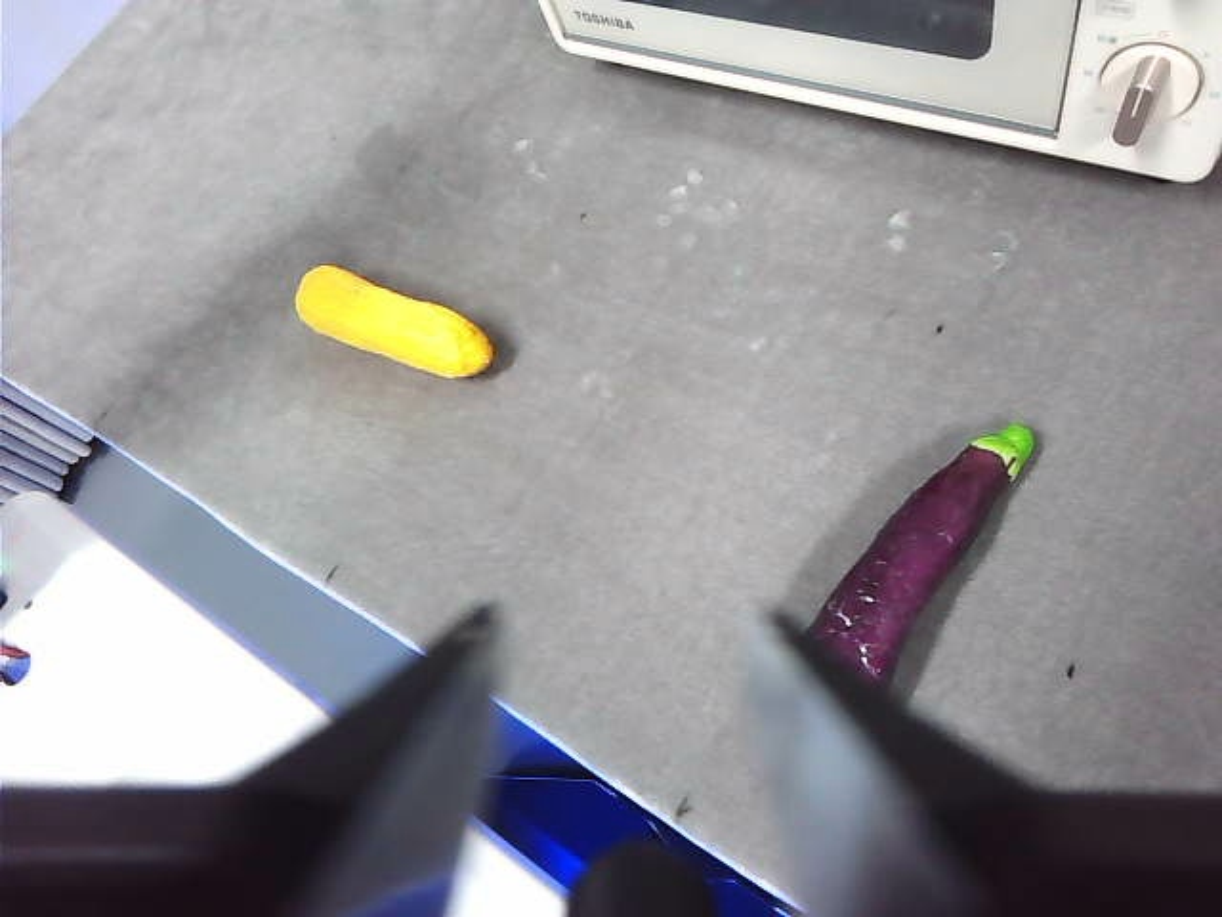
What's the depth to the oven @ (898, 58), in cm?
40.8 cm
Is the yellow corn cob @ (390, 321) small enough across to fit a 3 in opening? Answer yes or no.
yes
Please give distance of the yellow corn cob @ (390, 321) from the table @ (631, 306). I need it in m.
0.132 m
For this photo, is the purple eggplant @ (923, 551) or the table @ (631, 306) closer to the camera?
the purple eggplant
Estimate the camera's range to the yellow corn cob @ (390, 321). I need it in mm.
473 mm
